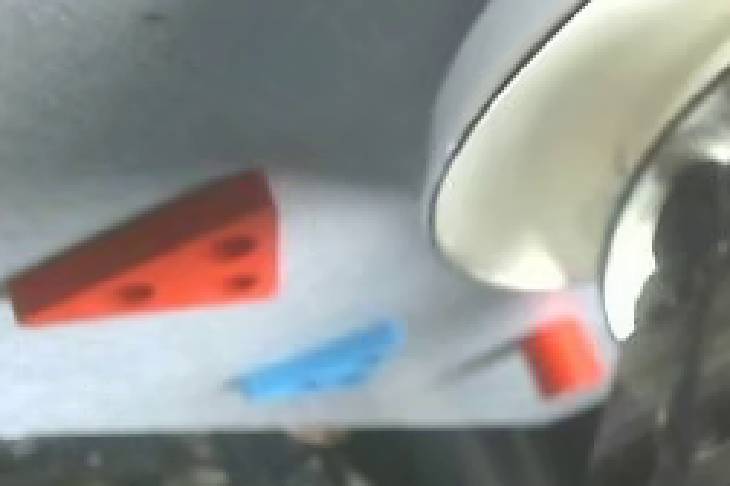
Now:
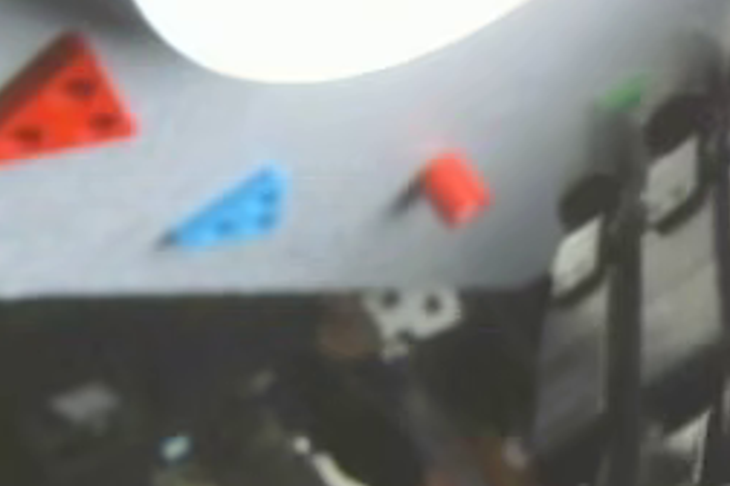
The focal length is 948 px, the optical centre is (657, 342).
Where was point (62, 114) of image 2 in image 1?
[189, 273]
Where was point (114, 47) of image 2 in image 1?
[289, 201]
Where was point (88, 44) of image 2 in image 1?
[264, 202]
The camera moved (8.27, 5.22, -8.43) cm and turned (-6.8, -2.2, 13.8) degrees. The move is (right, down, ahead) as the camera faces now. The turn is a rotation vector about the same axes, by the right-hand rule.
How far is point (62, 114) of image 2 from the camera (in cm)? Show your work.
Match in image 1: (189, 273)
Lens distortion: small
Corrected for the turn = (189, 273) rotated by (6.8, 2.2, -13.8) degrees = (213, 271)
Disparity in y = 271 - 114 = 157 px
Pixels from centre = 271 - 342 = -71 px
Depth = (focal length × move down - pixels from centre × move ahead) / disparity = (948 × 5.22 - (-71) × (-8.43)) / 157 = (4948.56 - 598.53) / 157 = 4350.03 / 157 = 27.7 cm
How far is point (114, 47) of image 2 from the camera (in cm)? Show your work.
Match in image 1: (289, 201)
Lens distortion: small
Corrected for the turn = (289, 201) rotated by (6.8, 2.2, -13.8) degrees = (287, 177)
Disparity in x = 287 - 114 = 173 px
Pixels from centre = 287 - 657 = -370 px
Depth = (focal length × move right - pixels from centre × move ahead) / disparity = (948 × 8.27 - (-370) × (-8.43)) / 173 = (7839.96 - 3119.1) / 173 = 4720.86 / 173 = 27.3 cm
